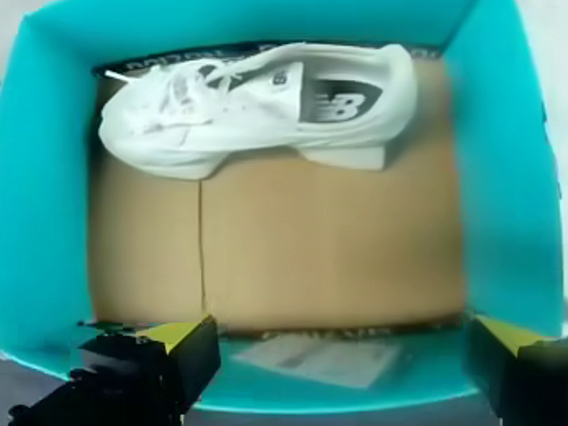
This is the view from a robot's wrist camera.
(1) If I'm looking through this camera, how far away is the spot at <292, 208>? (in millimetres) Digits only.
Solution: 321
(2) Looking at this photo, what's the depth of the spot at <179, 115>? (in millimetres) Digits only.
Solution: 248
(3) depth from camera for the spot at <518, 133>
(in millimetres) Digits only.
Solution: 191
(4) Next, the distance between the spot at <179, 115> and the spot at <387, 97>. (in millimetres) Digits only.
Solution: 153
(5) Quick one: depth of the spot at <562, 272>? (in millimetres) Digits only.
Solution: 154
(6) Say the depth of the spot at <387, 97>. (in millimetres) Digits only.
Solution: 214
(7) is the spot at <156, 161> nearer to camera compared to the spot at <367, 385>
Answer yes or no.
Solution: no
